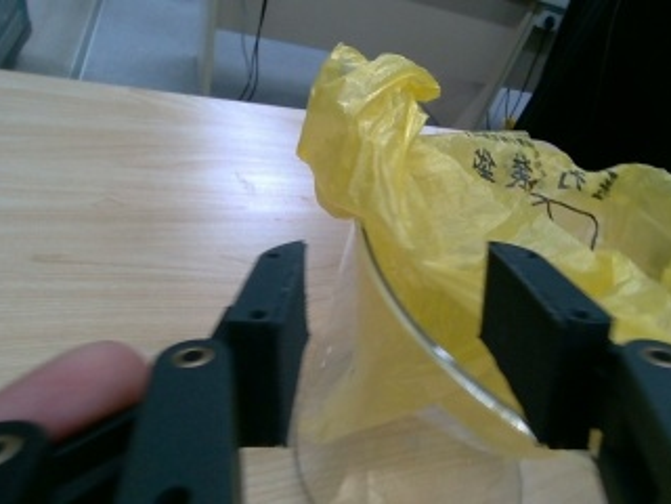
**Question:** Looking at this photo, what's the depth of the spot at column 573, row 141?
A: 2519 mm
B: 491 mm
C: 847 mm
D: 1461 mm
**Answer:** D

**Question:** How far away from the viewer does the spot at column 51, row 95 sit?
A: 427 mm
B: 728 mm
**Answer:** A

**Question:** In this picture, how far from the camera is the spot at column 152, row 332?
A: 733 mm
B: 278 mm
C: 171 mm
D: 451 mm
**Answer:** B

**Question:** Can you tell if the spot at column 95, row 374 is closer to the camera than the spot at column 118, row 45?
A: No
B: Yes
**Answer:** B

**Question:** Estimate depth: the spot at column 290, row 68.
A: 5907 mm
B: 2108 mm
C: 3529 mm
D: 9890 mm
**Answer:** B

**Question:** What's the depth to the spot at column 615, row 454?
A: 108 mm
B: 65 mm
**Answer:** B

**Question:** Could you tell me how far apart the spot at column 118, row 45 and the spot at column 51, row 95 really are?
A: 2542 mm
B: 1753 mm
C: 1209 mm
**Answer:** B

